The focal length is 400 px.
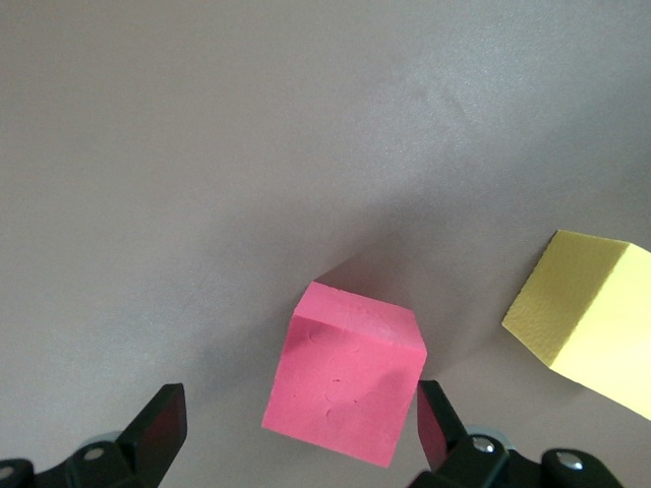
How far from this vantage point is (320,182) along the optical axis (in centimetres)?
21.9

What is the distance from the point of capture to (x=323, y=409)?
17.8 centimetres

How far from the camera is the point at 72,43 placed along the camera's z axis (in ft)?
0.735

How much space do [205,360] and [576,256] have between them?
0.212 metres

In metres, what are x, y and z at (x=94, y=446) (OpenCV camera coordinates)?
(-0.062, 0.054, 0.104)

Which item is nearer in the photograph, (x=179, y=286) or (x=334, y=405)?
(x=334, y=405)

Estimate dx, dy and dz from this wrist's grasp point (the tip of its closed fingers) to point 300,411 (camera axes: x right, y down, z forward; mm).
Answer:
(-2, 16, 16)

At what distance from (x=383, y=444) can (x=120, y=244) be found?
7.37 inches

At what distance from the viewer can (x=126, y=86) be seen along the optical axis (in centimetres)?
22.4

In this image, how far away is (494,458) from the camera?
0.323 ft

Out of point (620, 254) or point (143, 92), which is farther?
point (143, 92)

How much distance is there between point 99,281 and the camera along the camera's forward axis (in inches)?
9.60

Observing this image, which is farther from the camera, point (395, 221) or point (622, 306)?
point (395, 221)

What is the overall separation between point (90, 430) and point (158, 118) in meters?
0.209

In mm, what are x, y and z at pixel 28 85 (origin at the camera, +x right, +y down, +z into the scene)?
(-177, -95, 231)

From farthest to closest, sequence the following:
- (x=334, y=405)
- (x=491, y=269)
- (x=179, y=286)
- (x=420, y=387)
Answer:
1. (x=179, y=286)
2. (x=491, y=269)
3. (x=334, y=405)
4. (x=420, y=387)

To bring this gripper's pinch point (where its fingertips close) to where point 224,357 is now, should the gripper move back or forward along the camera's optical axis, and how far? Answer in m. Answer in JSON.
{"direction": "forward", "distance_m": 0.078}

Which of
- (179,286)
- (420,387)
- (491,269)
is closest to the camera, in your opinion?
(420,387)

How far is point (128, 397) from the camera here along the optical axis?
0.831 feet

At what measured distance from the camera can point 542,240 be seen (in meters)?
0.212

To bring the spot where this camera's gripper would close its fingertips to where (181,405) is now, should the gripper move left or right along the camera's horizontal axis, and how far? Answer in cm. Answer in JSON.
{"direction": "left", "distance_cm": 4.4}

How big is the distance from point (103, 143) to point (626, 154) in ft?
0.945

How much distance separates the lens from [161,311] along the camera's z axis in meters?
0.242

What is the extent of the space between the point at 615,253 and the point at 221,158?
0.647 feet

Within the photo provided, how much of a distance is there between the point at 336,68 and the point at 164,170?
4.47 inches

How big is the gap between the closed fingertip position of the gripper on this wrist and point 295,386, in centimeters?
1.5

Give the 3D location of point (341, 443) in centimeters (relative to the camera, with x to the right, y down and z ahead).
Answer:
(0.6, 9.1, 17.9)
